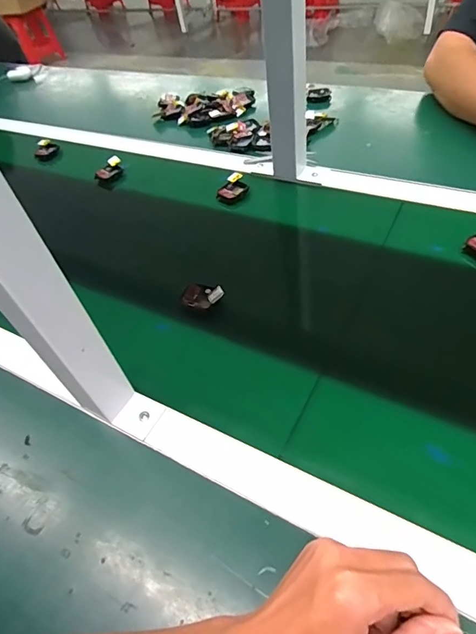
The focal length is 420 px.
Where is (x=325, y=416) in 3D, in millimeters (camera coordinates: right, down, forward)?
(81, 92, 393)

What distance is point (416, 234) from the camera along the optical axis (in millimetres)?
528

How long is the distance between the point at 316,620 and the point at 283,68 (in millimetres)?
559

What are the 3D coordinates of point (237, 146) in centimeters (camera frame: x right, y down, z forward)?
(-0.1, -29.0, 71.3)

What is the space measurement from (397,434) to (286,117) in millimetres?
430

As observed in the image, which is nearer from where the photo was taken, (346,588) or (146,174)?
(346,588)

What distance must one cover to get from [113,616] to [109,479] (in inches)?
3.97

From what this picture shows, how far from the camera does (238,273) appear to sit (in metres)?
0.735

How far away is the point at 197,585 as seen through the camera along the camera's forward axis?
1.031 feet

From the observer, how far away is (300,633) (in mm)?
238

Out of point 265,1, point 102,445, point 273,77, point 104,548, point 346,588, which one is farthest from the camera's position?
point 273,77

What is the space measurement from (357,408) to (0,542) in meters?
0.326

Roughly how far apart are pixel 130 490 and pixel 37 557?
0.085 meters

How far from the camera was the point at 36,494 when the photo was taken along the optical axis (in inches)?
14.68

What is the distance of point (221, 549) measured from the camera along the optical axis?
1.074 ft

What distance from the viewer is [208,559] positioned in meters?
0.324

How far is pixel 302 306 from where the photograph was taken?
33.28 inches

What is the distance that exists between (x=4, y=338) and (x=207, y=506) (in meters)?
0.967

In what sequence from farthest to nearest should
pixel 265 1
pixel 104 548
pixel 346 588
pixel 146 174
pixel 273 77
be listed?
pixel 146 174
pixel 273 77
pixel 265 1
pixel 104 548
pixel 346 588

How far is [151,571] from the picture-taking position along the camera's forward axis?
0.324 meters

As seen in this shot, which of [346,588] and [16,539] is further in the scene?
[16,539]

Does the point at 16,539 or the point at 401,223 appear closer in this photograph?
the point at 16,539

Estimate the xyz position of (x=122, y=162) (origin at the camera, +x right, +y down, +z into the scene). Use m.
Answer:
(-0.199, -0.267, 0.728)
